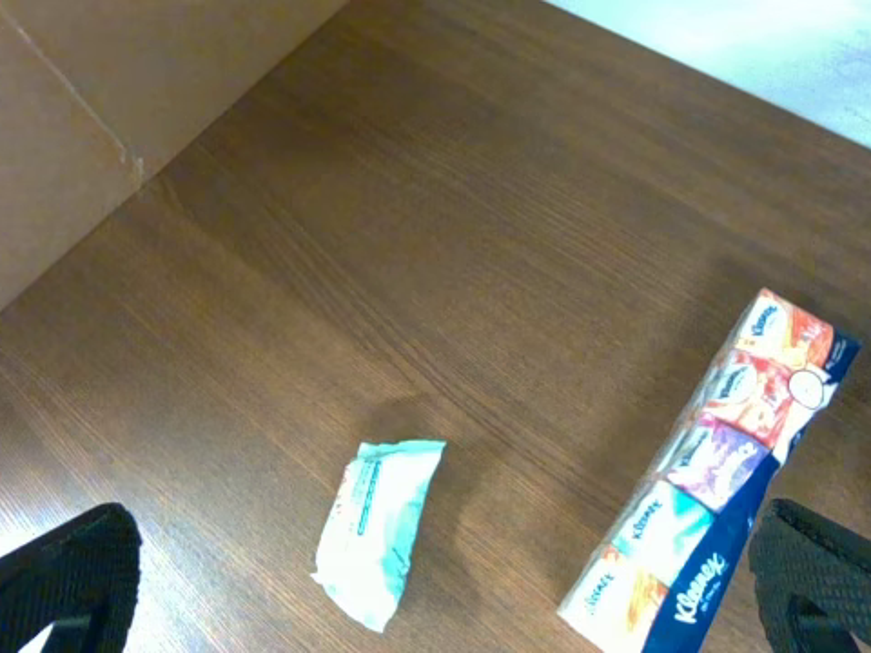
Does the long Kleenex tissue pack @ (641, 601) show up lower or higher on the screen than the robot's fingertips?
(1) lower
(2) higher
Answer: (1)
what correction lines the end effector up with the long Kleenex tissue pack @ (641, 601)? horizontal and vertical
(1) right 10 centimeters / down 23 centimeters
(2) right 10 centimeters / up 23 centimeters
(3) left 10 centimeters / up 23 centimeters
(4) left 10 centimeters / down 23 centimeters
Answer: (1)
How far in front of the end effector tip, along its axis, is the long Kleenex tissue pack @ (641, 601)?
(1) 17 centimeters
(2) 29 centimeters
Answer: (1)
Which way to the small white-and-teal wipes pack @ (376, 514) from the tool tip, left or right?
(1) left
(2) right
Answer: (1)
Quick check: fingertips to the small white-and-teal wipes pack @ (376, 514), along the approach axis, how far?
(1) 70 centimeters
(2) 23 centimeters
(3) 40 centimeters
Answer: (2)
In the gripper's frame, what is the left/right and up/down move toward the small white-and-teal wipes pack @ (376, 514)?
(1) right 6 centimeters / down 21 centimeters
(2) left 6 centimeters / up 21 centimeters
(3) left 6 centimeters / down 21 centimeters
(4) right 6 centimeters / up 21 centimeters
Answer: (3)
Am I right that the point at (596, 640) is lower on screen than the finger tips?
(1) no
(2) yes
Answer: (2)
